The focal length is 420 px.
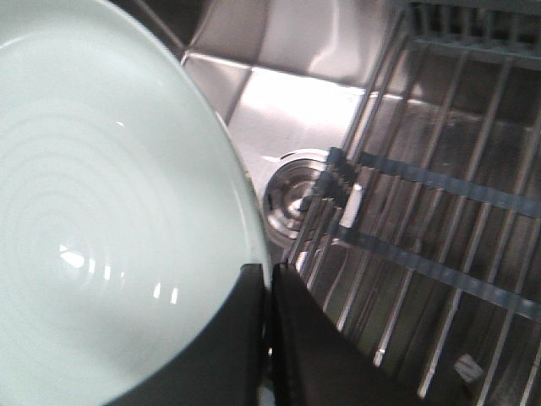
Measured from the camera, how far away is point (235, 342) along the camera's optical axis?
7.7 cm

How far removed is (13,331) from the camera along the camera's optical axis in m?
0.179

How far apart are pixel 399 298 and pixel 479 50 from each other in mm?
223

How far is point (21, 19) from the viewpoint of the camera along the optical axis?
0.487ft

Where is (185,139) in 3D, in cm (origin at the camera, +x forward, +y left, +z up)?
(14.5, 3.0, 1.9)

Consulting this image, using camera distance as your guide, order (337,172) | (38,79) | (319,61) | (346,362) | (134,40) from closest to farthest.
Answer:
(346,362) → (134,40) → (38,79) → (337,172) → (319,61)

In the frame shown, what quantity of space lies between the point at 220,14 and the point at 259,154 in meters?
0.185

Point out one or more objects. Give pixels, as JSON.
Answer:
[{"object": "drying rack", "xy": [439, 211]}]

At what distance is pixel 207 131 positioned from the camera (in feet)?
0.452

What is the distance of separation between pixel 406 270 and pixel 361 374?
1.040ft

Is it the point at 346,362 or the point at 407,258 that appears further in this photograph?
the point at 407,258

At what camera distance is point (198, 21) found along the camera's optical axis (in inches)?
21.99

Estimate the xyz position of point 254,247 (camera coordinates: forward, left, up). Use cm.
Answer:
(13.6, 0.6, -1.8)

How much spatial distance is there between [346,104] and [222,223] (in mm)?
435

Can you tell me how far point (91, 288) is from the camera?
0.168 m

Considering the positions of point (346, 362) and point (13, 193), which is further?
point (13, 193)

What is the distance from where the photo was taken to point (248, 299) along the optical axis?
0.094 meters

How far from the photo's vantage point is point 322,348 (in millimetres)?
76
